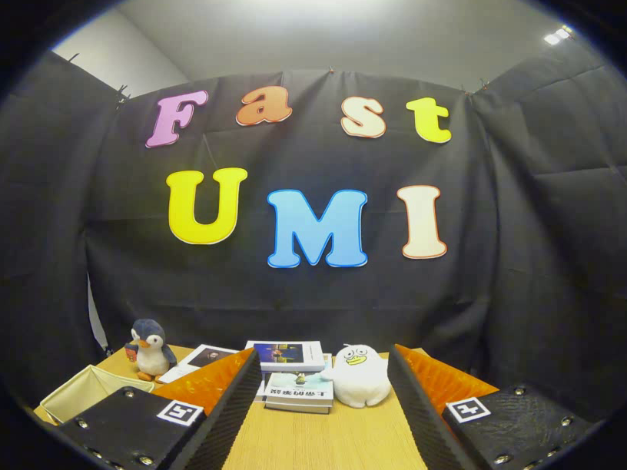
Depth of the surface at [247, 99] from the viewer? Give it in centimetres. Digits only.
95.7

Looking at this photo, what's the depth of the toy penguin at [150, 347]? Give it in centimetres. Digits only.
52.2

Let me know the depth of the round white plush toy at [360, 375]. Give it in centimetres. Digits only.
50.3

